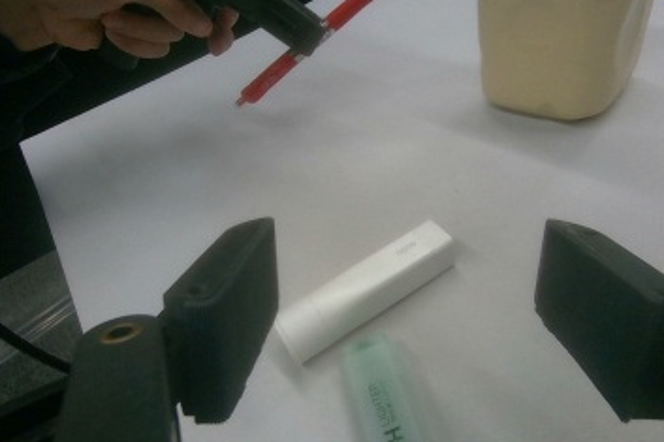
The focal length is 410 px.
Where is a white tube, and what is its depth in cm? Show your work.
Location: (367, 284)
Edge pixels: (283, 343), (448, 235)
Span in pixels = sqrt((448 - 283)**2 + (343 - 235)**2) = 197 px
Physical span ~ 8.7 cm
Distance = focal length * physical span / span in pixels = 410 * 8.7 / 197 = 18.1 cm
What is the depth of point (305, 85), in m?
0.382
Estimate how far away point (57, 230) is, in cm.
30.0
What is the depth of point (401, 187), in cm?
25.4
